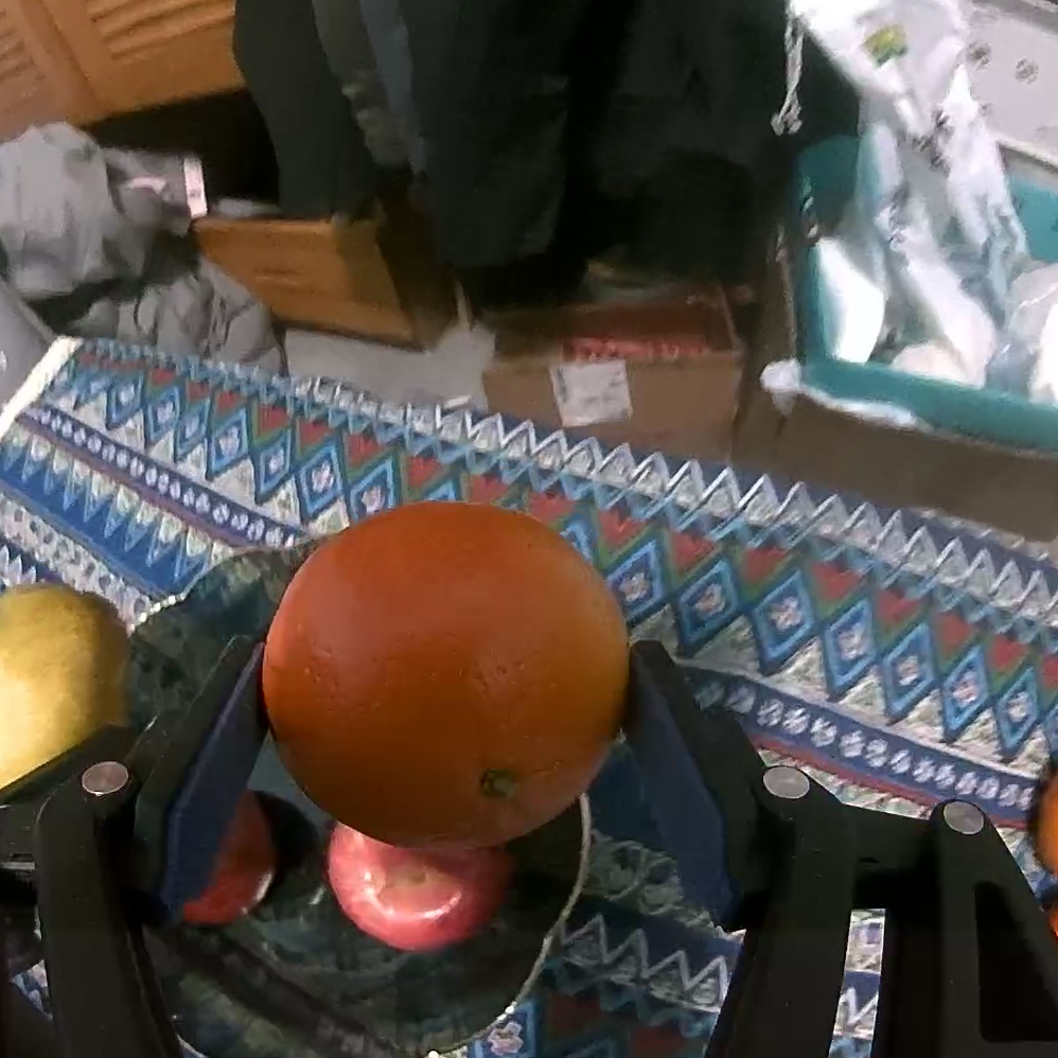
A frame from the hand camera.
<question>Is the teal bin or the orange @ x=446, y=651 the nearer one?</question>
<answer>orange</answer>
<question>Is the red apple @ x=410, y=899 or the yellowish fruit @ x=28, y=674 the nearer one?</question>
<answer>yellowish fruit</answer>
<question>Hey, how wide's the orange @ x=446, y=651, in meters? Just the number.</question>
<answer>0.059</answer>
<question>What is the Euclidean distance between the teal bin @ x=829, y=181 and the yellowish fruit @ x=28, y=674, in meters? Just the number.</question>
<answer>0.576</answer>
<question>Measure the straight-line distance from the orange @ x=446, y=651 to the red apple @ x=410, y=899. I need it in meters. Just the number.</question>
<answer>0.161</answer>
